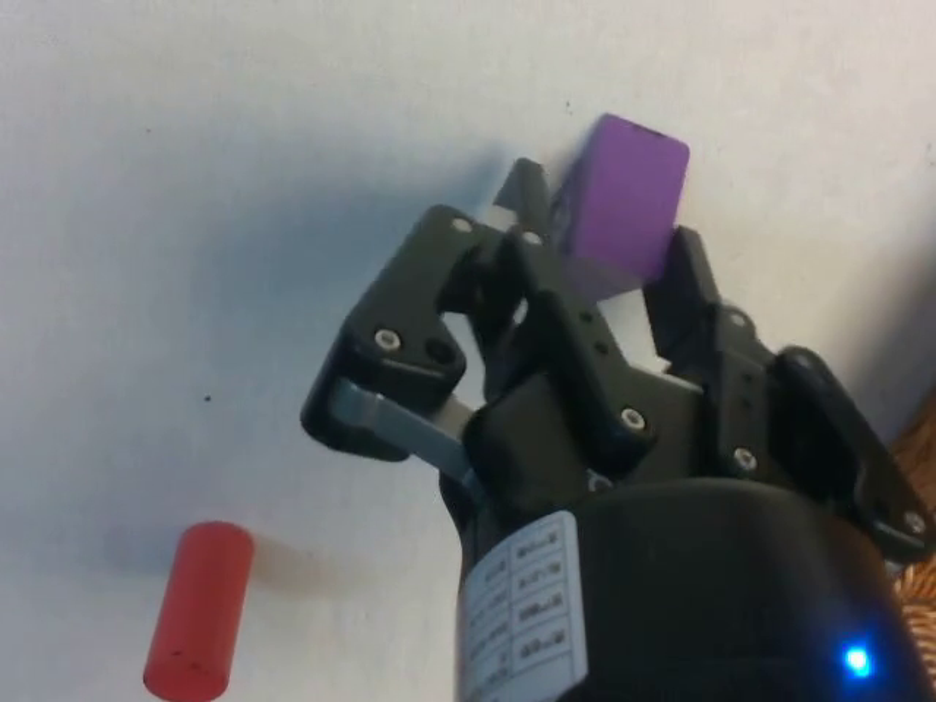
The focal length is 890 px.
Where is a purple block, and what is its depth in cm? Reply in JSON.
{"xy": [616, 204], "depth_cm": 24.7}
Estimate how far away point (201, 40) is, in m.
0.228
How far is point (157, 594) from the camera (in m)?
0.374
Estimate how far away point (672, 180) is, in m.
0.253
